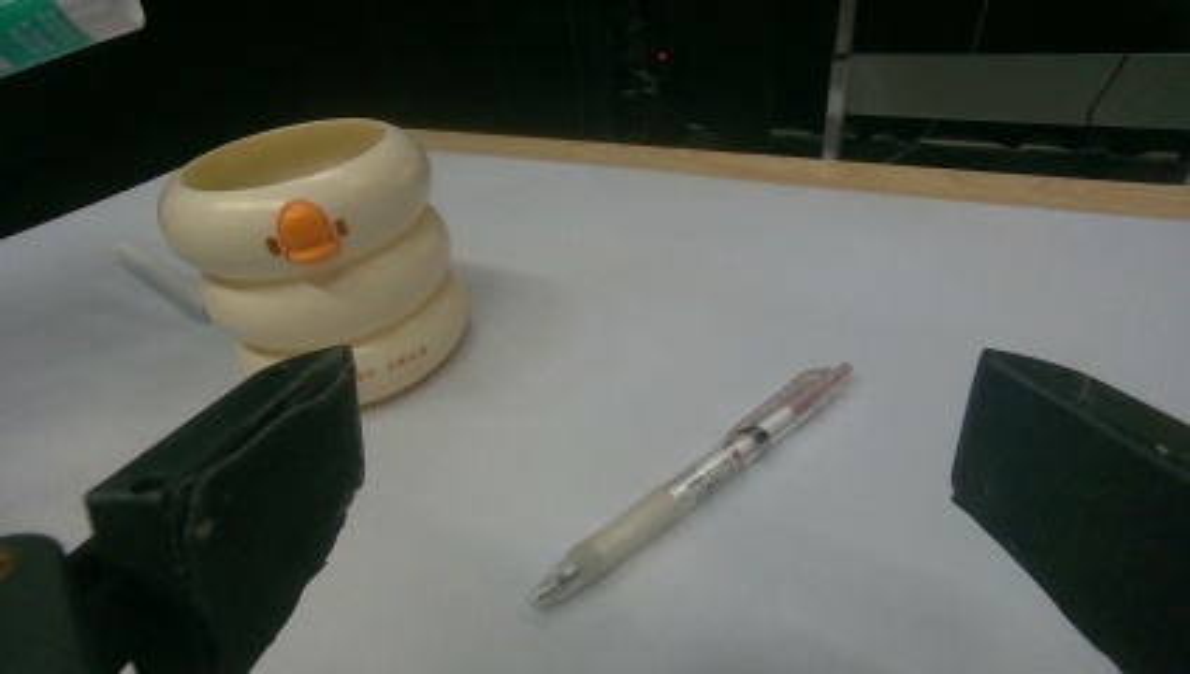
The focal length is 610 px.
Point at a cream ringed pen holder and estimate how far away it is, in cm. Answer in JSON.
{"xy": [298, 217], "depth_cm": 20.7}
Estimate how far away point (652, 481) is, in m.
0.21
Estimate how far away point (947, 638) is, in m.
0.16
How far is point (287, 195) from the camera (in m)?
0.21
